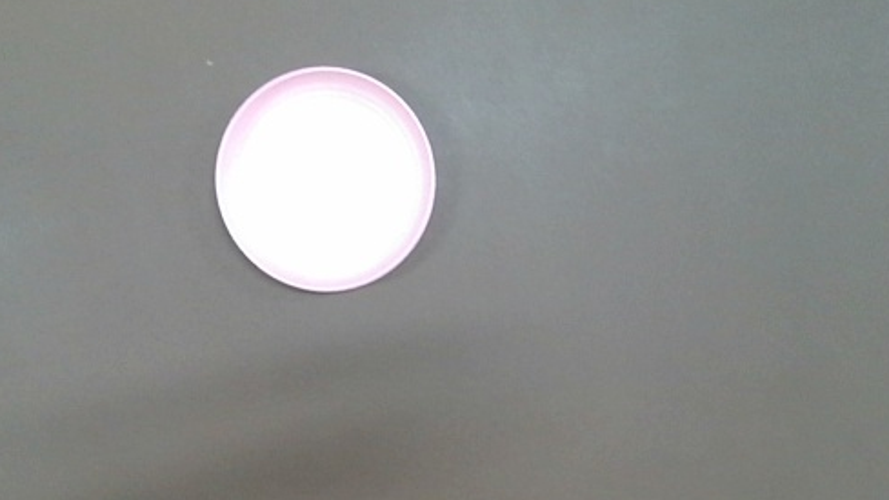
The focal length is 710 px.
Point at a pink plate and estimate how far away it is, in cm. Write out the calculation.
Position in the image: (326, 175)
Opposite edges: (325, 68), (325, 291)
Apparent span = 291 - 68 = 223 px
True span ≈ 19.9 cm
Depth = focal length * true span / apparent span = 710 * 19.9 / 223 = 63.4 cm
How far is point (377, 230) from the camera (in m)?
0.651
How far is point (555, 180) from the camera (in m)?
0.654
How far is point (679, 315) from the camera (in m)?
0.675
